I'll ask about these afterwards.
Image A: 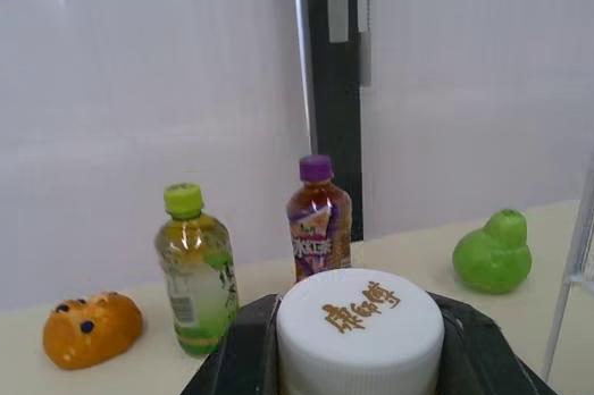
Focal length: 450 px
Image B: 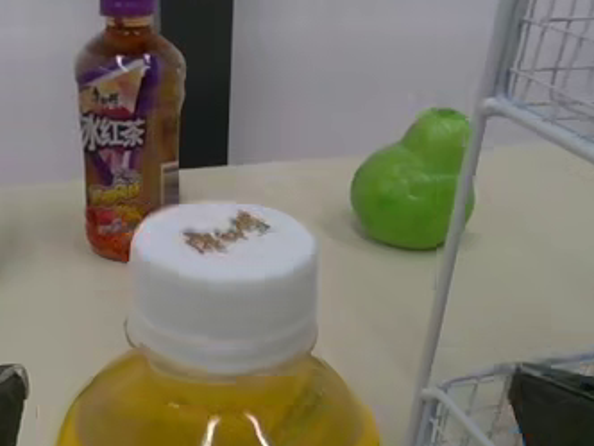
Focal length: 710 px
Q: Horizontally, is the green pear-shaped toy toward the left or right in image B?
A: right
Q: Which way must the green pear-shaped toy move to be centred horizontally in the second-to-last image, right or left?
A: left
